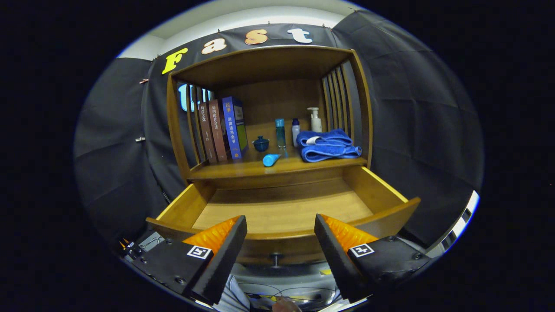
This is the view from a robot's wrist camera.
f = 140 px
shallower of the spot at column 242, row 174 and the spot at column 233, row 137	the spot at column 242, row 174
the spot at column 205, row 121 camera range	17.5 inches
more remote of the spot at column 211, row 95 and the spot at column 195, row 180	the spot at column 211, row 95
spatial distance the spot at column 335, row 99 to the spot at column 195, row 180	24.1 inches
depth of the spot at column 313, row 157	16.0 inches
